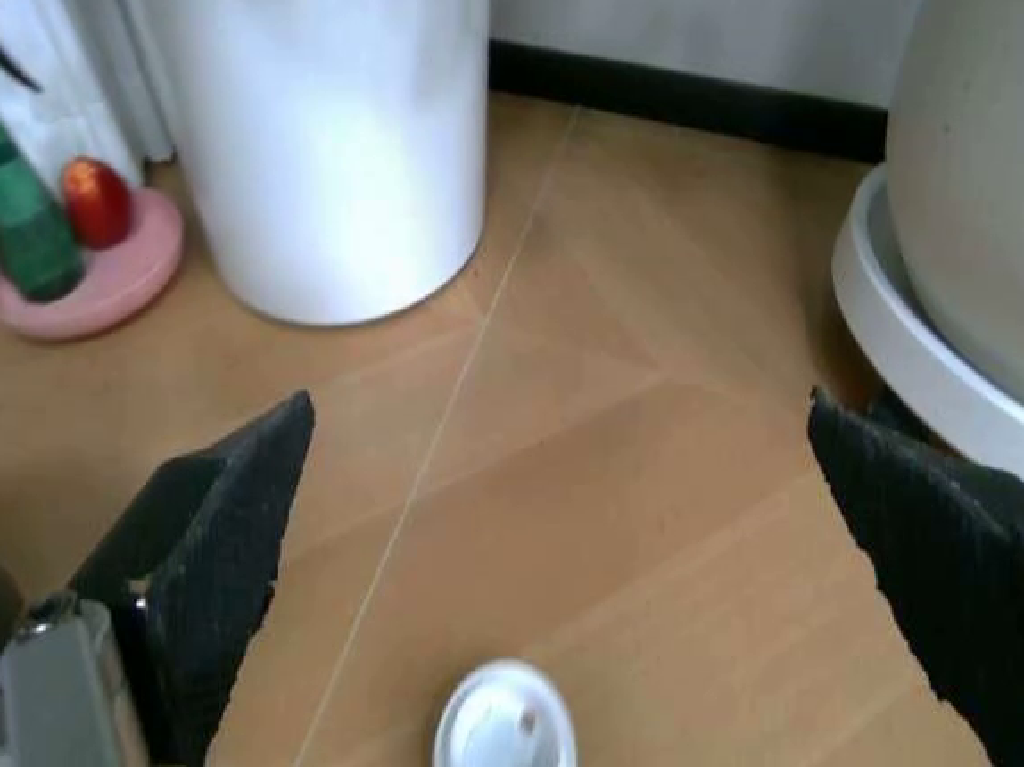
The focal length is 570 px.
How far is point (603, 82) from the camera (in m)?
0.924
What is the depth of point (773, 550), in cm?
50.6
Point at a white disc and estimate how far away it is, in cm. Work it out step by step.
Position in the image: (509, 728)
Endpoints: (437, 725), (571, 725)
Size in the image = 571 - 437 = 134 px
Actual size: about 9.7 cm
Distance = focal length * actual size / size in the image = 570 * 9.7 / 134 = 41.3 cm
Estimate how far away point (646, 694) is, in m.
0.438
